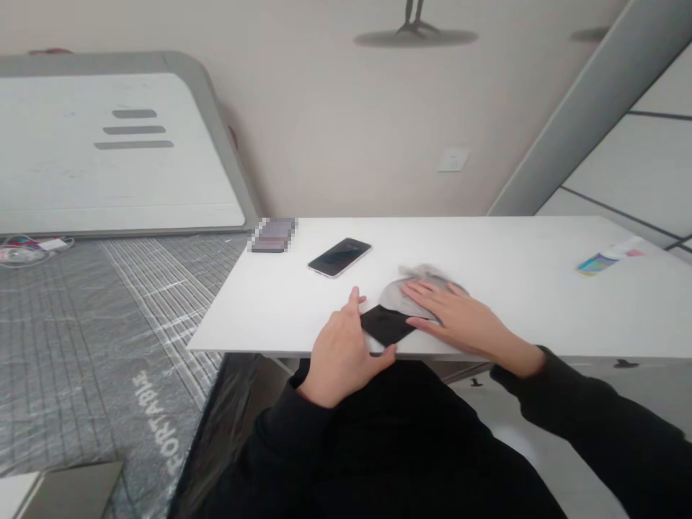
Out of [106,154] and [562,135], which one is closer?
[106,154]

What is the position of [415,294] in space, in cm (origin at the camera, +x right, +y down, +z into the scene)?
(11.4, 7.7, 37.8)

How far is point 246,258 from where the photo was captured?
485mm

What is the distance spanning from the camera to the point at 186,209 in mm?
773

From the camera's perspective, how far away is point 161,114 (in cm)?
56.0

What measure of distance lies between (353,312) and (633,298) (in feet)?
1.964

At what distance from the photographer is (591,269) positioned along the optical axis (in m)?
0.423

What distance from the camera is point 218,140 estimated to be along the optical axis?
61.7cm

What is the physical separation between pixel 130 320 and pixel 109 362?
0.130 metres

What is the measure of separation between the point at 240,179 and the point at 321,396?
772mm

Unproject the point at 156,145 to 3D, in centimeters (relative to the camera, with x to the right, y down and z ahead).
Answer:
(-51.2, -41.0, 60.9)

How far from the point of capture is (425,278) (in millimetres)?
414

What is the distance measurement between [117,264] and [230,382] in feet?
2.171

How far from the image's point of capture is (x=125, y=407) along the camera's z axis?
397 millimetres

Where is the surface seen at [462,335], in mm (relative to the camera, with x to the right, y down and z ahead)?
(152, 132, 302)

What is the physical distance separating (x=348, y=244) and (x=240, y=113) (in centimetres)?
71.0

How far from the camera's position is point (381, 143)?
918 millimetres

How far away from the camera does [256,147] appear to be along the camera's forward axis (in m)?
0.800

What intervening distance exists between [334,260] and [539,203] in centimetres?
84.8

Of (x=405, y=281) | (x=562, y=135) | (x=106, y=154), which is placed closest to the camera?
(x=405, y=281)

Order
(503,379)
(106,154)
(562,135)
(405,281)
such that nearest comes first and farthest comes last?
1. (503,379)
2. (405,281)
3. (106,154)
4. (562,135)

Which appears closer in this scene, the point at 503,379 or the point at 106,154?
the point at 503,379
